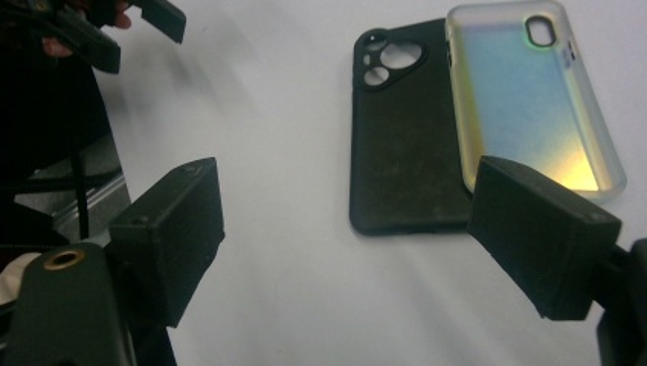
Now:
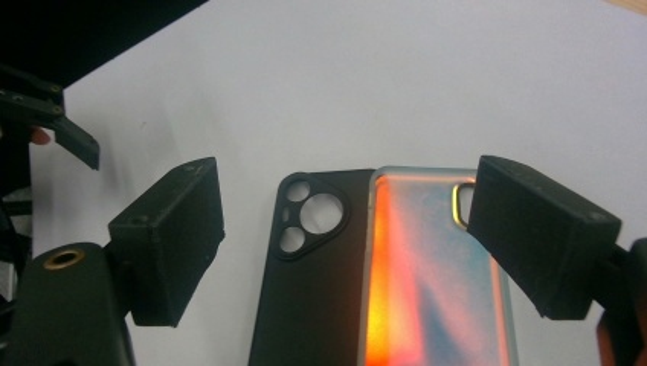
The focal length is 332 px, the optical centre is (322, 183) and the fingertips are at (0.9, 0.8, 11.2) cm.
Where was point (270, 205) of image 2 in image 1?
[347, 62]
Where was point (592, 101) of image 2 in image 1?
out of view
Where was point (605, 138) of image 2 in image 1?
out of view
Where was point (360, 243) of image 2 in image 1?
[442, 69]
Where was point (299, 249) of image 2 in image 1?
[385, 81]
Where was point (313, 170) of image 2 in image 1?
[387, 26]
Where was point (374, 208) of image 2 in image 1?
[451, 42]
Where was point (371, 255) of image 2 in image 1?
[454, 75]
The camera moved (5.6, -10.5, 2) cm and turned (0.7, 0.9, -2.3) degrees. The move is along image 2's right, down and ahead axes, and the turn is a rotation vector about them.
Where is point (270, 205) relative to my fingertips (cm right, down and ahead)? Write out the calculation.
Same point in image 1: (347, 62)
Lens distortion: small
With the camera's turn undone = (347, 62) rotated by (-0.7, -0.9, 2.3) degrees = (346, 68)
Parallax in y = 68 − 205 = -137 px
Pixels from centre = 68 − 183 = -115 px
Depth = (focal length × move down − pixels from centre × move ahead) ÷ parallax = (332 × (-10.5) − (-115) × 2) ÷ (-137) = (-3486 − (-230)) ÷ (-137) = -3256 ÷ (-137) = 23.8 cm
Right of the camera = (x − centre x) × depth ÷ focal length = (270 − 322) × 23.8 ÷ 332 = -3.7 cm
Down from the camera = (y − centre y) × depth ÷ focal length = (205 − 183) × 23.8 ÷ 332 = 1.6 cm
Offset = (right, down, depth) − fingertips = (-3.7, 1.6, 23.8) − (0.9, 0.8, 11.2) = (-4.6, 0.8, 12.6) cm
Would the fingertips close on that exact spot? no
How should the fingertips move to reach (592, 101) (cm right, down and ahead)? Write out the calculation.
Same point in image 1: out of view, so can't triangulate
Estimated depth ≈ 20.7 cm
Right of the camera ≈ 17.1 cm
Down from the camera ≈ -5.2 cm
Offset = (right, down, depth) − fingertips = (17.1, -5.2, 20.7) − (0.9, 0.8, 11.2) = (16.2, -6.0, 9.5) cm
Would the fingertips close on that exact spot? no
